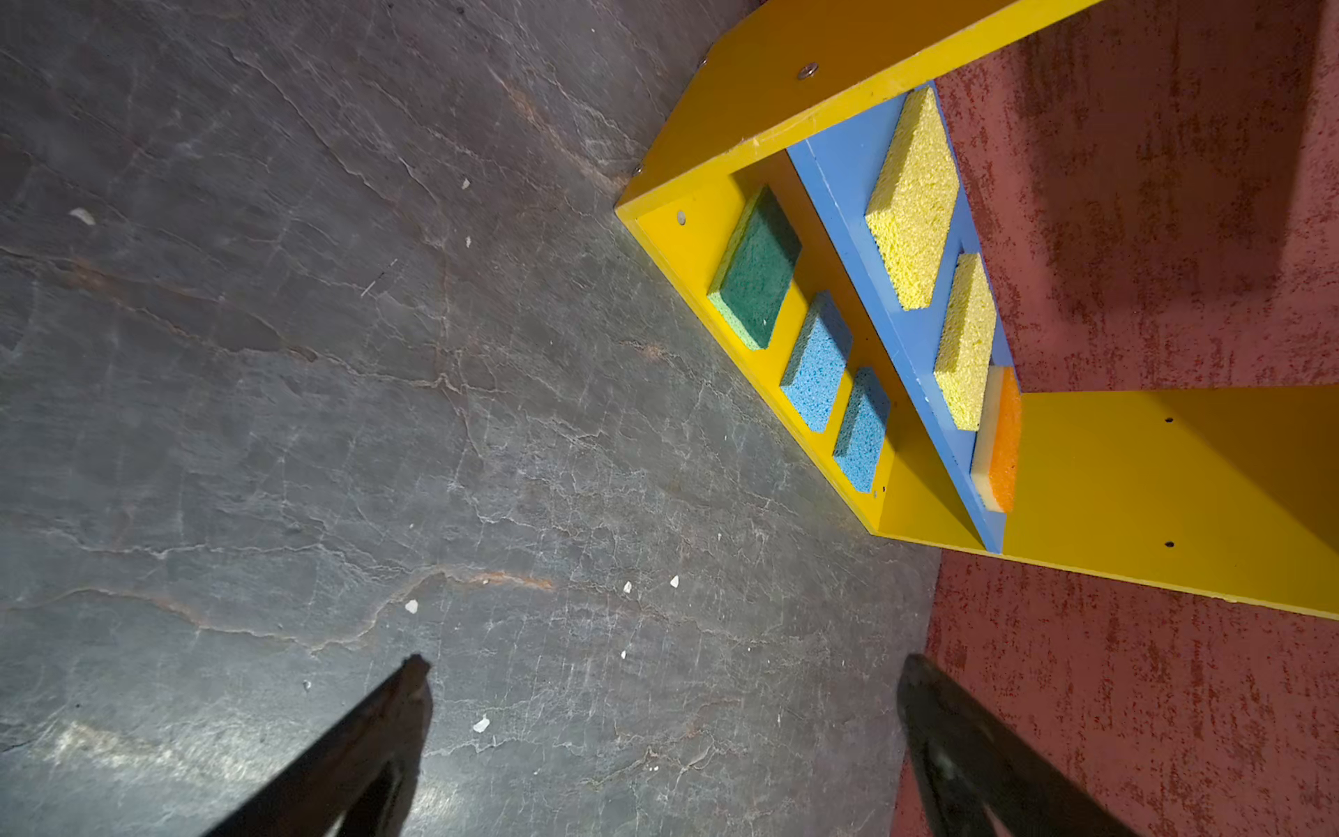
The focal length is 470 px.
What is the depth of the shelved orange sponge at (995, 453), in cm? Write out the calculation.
Actual size ≈ 12.9 cm
Opposite edges: (990, 509), (1004, 367)
Size in the image = √((1004 − 990)² + (509 − 367)²) = 143 px
Distance = focal length × actual size / size in the image = 470 × 12.9 / 143 = 42.4 cm
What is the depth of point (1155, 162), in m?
0.440
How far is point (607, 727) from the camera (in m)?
0.325
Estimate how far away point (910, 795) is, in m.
0.709
